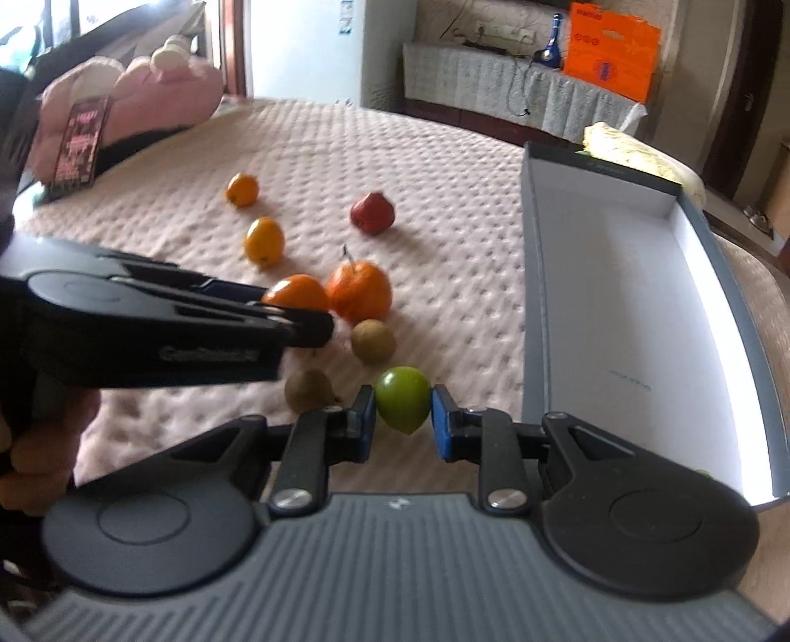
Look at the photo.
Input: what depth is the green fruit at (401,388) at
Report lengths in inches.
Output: 5.3
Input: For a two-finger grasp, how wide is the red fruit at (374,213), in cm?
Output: 3.2
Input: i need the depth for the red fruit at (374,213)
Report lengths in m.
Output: 0.279
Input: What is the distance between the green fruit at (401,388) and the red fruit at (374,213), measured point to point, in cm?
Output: 17.7
